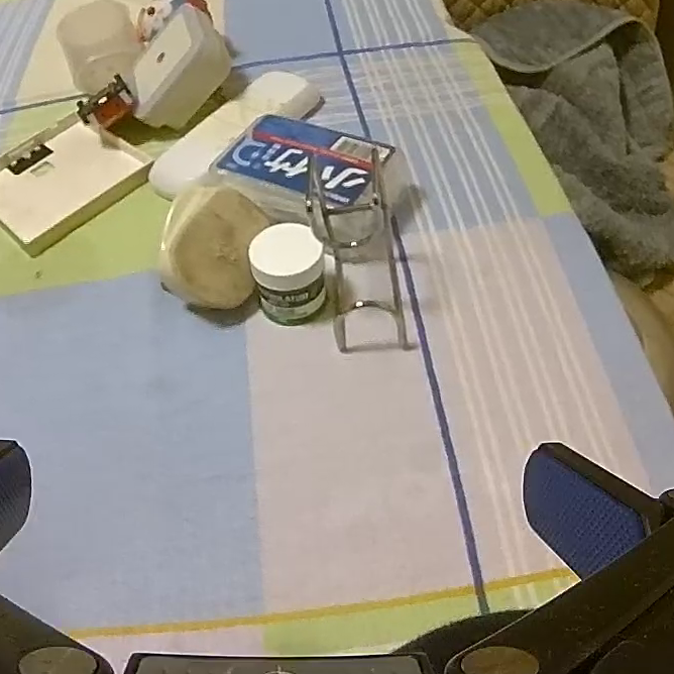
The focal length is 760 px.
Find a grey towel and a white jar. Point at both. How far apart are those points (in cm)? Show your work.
Grey towel: pixel (584, 72), depth ~ 79.3 cm
White jar: pixel (288, 258), depth ~ 31.2 cm
Difference across the image ~ 40.7 cm
Depth difference = 79.3 - 31.2 = 48.1 cm
Distance = sqrt(difference across the image**2 + depth difference**2) = sqrt(40.7**2 + 48.1**2) = 63.0 cm
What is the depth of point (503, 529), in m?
0.251
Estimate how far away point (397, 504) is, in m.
0.265
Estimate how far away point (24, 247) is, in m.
0.381
